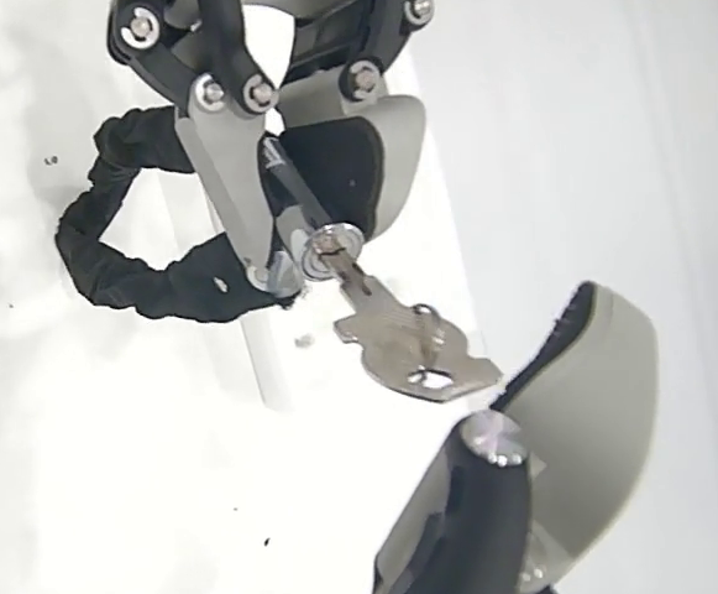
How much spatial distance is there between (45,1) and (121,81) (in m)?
0.076

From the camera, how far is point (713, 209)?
85.66 inches

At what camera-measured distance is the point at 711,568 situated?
2.184 m

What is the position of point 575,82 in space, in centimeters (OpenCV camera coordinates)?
(56.2, -57.4, 174.2)

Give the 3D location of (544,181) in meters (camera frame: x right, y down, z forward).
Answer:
(0.451, -0.294, 1.659)

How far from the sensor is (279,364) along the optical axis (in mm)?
454

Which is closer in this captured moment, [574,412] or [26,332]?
[574,412]

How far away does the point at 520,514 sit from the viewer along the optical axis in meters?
0.083

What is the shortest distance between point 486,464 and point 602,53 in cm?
197.5

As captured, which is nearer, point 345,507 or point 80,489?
point 80,489

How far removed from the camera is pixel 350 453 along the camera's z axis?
0.548 meters

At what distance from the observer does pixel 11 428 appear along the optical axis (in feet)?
1.201

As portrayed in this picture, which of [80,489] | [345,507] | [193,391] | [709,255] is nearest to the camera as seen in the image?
[80,489]

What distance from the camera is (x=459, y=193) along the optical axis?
4.834ft

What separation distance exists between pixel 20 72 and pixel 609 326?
1.330 feet

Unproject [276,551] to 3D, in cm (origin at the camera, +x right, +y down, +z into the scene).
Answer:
(-7.2, 21.4, 50.3)

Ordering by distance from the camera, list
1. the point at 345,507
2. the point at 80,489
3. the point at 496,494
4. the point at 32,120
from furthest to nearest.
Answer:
the point at 345,507 → the point at 80,489 → the point at 32,120 → the point at 496,494

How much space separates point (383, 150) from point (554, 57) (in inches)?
67.29

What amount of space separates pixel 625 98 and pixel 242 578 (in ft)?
5.954

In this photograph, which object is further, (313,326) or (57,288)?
(313,326)

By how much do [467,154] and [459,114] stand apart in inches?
3.73

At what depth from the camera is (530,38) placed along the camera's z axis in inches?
64.21

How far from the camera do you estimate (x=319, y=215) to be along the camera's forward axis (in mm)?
166
